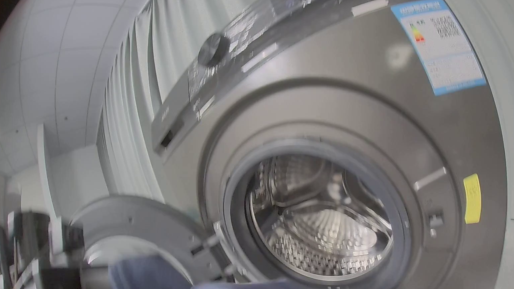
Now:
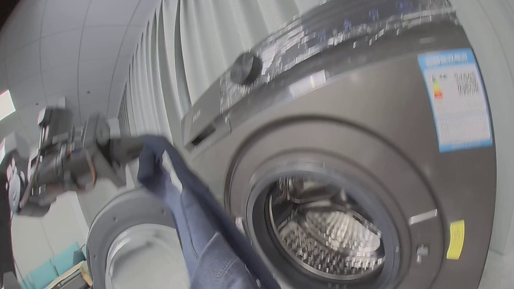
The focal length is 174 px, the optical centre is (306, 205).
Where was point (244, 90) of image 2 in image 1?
[212, 71]
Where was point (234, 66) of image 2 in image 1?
[201, 49]
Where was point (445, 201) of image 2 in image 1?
[451, 154]
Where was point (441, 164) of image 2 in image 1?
[439, 111]
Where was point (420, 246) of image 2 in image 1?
[431, 217]
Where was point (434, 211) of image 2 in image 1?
[442, 169]
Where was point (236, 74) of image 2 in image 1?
[202, 54]
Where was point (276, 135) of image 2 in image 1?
[249, 113]
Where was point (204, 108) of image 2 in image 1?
[172, 103]
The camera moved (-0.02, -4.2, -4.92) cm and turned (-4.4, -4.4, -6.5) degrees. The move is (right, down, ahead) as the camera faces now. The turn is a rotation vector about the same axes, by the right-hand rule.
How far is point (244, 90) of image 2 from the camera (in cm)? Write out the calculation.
Same point in image 1: (212, 71)
Lens distortion: too large to triangulate
Depth ≈ 24.1 cm
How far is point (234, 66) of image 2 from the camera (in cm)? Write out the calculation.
Same point in image 1: (201, 49)
Lens distortion: too large to triangulate
Depth ≈ 22.9 cm
